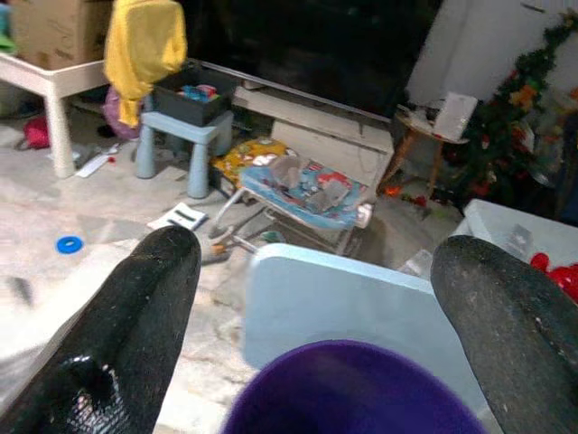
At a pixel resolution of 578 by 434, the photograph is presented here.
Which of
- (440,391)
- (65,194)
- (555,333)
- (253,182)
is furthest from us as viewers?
(65,194)

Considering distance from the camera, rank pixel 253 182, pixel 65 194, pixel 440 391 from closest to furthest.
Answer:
pixel 440 391 → pixel 253 182 → pixel 65 194

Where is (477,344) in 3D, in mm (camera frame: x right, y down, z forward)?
(41, 28, 81)

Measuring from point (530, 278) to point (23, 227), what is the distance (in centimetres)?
133.3

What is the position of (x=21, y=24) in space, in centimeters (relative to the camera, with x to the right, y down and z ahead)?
(-84.5, -60.0, 114.3)

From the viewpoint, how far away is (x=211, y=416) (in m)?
0.84

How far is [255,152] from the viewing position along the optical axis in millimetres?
1469

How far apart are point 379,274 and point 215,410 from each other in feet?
2.09

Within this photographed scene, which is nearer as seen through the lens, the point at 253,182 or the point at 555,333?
the point at 555,333

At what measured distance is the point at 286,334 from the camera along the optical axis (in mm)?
470

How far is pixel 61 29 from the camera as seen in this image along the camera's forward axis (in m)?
1.13

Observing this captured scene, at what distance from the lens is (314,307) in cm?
44.3

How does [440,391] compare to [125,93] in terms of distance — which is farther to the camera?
[125,93]

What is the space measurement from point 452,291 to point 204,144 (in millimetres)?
1287

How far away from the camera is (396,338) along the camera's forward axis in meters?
0.44

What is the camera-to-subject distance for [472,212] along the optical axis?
102.3 cm

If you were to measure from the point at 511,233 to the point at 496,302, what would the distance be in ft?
3.19

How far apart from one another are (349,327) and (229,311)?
667mm

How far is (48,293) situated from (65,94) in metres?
0.64

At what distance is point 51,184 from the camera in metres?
1.26

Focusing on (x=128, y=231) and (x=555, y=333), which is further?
(x=128, y=231)

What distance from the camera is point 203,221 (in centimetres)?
131.6

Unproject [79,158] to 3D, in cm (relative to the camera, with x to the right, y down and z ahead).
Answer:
(-82.0, -22.6, 140.6)
